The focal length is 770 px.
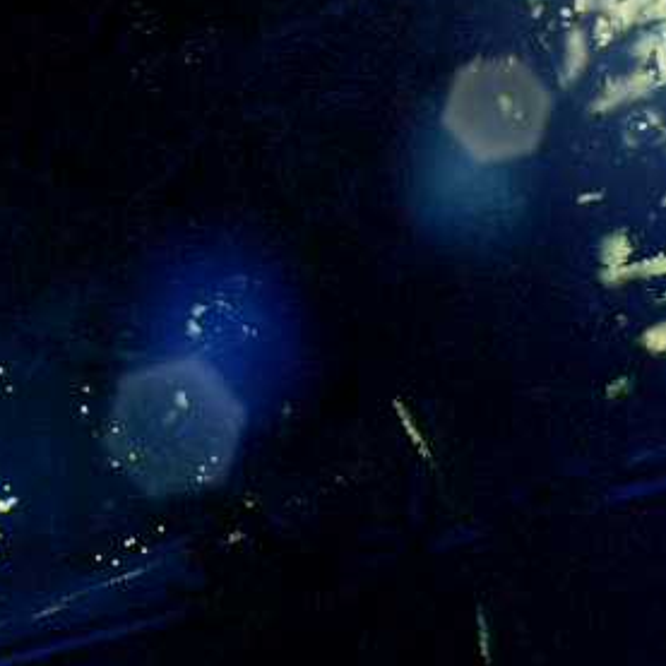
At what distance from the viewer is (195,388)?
11337 mm

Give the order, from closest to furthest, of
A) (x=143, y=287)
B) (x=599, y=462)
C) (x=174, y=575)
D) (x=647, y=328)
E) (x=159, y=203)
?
1. (x=599, y=462)
2. (x=647, y=328)
3. (x=174, y=575)
4. (x=159, y=203)
5. (x=143, y=287)

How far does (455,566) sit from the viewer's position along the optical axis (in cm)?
466

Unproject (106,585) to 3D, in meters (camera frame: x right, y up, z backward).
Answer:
(-2.17, -2.39, -7.82)

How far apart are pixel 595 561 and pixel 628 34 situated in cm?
352

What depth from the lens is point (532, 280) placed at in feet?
17.0

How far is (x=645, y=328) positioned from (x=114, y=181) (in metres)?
4.00

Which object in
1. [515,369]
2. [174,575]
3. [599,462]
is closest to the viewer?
[599,462]

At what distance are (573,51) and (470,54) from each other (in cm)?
76

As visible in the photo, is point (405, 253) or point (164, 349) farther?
point (405, 253)

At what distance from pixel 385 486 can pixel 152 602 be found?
2.04 metres

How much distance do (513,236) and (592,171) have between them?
86 centimetres

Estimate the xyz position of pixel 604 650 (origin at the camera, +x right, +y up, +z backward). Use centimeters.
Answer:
(159, -183, -469)

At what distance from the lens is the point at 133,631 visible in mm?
5158

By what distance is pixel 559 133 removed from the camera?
5308mm

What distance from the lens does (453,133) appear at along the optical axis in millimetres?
6130

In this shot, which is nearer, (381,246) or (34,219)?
(34,219)

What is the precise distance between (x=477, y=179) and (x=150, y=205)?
297cm

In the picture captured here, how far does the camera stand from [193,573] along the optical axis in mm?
6009

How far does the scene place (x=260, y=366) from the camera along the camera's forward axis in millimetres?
6849

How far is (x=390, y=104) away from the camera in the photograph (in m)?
5.80

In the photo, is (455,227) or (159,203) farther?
(159,203)

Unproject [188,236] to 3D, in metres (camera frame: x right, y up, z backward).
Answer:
(-1.84, 1.25, -9.82)
